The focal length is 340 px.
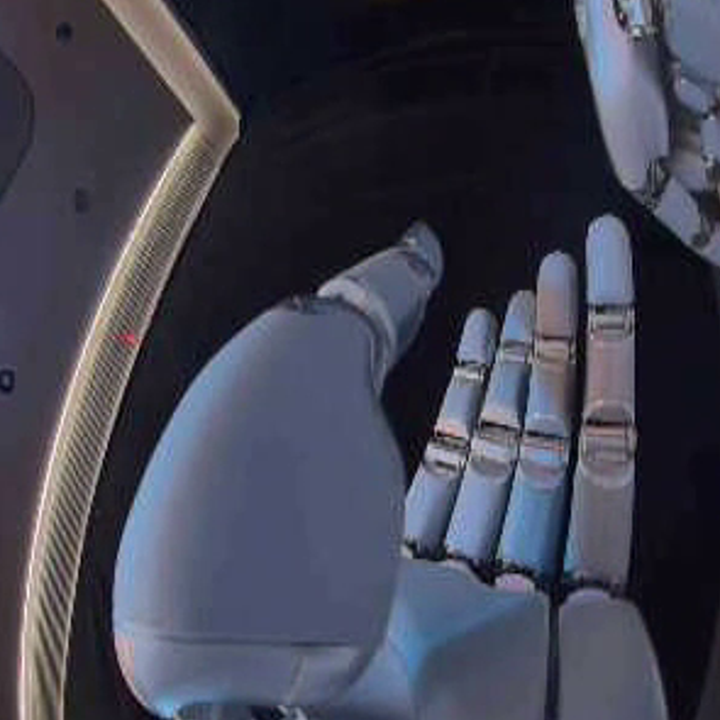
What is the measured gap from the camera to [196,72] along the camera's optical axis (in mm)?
1233

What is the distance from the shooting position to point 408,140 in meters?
0.895

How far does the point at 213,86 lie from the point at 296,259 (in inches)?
41.67

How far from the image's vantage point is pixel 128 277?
1.155 metres

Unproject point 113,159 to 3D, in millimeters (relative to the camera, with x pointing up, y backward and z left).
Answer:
(659, -1056, 1025)

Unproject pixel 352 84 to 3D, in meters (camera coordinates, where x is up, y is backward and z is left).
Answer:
(0.882, -1.150, 0.038)

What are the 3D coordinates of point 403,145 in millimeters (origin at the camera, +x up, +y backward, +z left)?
(510, -897, -126)

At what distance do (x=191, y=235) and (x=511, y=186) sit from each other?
1.304 meters

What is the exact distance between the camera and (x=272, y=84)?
4.492 feet

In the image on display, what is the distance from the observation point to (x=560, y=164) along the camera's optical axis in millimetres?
645

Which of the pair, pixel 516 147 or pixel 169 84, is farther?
pixel 169 84

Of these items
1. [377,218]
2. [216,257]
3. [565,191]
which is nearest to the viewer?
[565,191]

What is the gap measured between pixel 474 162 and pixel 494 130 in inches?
4.28

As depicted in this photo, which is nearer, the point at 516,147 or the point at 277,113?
the point at 516,147

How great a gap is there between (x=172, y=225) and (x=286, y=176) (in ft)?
1.967

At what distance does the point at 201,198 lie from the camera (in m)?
1.403

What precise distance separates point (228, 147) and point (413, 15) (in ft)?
3.342

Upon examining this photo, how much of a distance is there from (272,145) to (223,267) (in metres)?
0.503

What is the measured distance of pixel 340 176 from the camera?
98.0cm

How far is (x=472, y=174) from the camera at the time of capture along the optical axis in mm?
754

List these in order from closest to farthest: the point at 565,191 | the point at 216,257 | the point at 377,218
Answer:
the point at 565,191, the point at 377,218, the point at 216,257

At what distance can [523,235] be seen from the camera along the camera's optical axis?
644 millimetres
